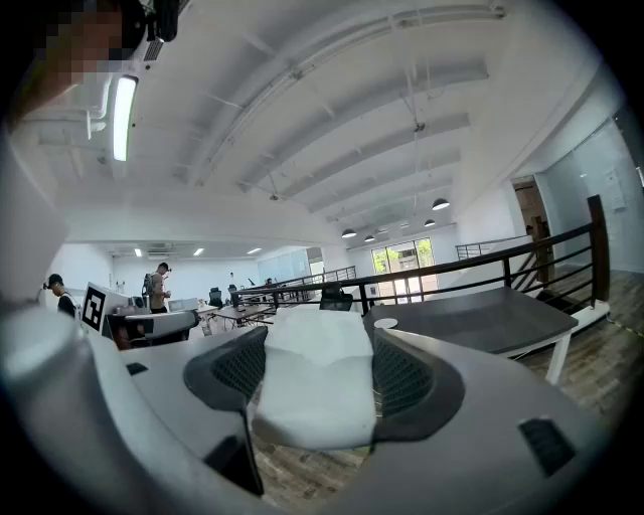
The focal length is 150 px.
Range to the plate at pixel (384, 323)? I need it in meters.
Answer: 0.90
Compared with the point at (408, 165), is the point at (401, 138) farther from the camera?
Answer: nope
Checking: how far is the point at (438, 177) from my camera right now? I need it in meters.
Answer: 4.06
